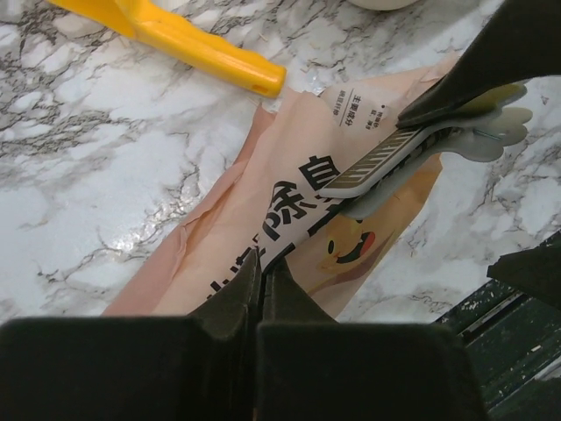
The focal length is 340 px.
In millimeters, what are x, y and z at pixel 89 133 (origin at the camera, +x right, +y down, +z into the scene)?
(-151, -63, 267)

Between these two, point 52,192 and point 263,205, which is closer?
point 263,205

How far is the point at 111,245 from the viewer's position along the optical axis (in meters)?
0.270

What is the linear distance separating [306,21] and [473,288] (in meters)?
0.274

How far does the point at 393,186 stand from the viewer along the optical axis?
13.1cm

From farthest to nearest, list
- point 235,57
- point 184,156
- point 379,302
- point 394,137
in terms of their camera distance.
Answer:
point 379,302 → point 184,156 → point 235,57 → point 394,137

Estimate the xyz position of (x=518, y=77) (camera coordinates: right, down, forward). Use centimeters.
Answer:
(6.2, -3.6, 9.0)

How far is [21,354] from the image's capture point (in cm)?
3.2

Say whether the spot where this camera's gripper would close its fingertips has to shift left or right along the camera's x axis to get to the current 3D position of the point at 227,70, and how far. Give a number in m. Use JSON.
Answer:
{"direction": "left", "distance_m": 0.035}

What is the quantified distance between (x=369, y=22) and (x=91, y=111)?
0.240 metres

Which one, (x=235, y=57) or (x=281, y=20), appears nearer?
(x=235, y=57)

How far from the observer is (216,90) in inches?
10.90

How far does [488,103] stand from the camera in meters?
0.130

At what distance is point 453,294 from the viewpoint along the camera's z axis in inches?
11.96

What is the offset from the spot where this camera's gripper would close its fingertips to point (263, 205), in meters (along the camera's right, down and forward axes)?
(-0.003, -0.023, 0.011)

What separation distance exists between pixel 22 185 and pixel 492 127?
0.312 metres

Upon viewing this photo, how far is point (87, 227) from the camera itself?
0.879 ft

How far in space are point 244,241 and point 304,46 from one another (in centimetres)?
19.9

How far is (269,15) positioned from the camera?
0.920 feet

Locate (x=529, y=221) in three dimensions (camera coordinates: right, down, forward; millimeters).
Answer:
(225, 6, 310)

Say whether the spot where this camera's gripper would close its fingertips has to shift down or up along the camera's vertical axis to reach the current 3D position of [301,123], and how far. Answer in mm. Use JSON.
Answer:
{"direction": "up", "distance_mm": 59}

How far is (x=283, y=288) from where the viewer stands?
0.100 m

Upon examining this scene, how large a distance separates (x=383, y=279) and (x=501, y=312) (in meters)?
0.123

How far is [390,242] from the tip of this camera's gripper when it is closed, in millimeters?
114

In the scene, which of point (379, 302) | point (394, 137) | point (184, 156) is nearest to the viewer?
point (394, 137)

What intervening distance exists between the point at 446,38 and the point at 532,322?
27.0 centimetres

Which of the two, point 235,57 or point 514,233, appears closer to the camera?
point 235,57
